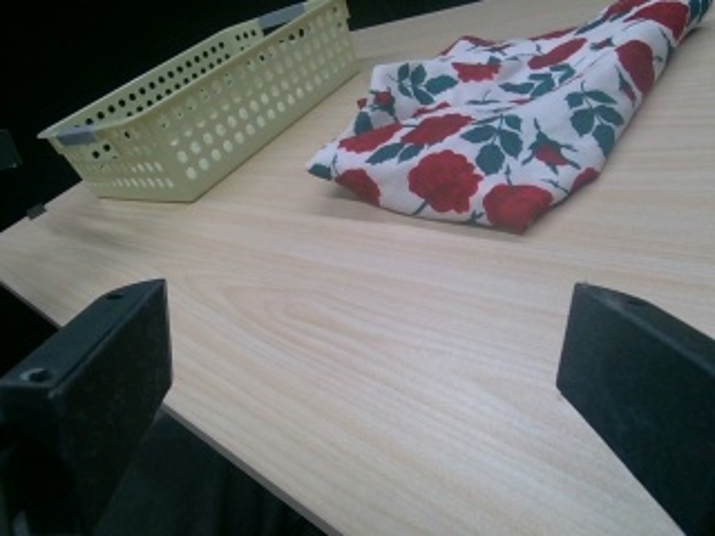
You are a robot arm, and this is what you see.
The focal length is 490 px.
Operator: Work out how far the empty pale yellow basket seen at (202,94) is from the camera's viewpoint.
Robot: 39.4cm
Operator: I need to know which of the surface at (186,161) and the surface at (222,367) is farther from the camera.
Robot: the surface at (186,161)
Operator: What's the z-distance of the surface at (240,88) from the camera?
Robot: 42.0cm
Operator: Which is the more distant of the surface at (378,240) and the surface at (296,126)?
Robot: the surface at (296,126)
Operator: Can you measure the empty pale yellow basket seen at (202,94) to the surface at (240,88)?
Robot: 3.9cm
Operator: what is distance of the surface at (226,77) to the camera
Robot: 41.2cm
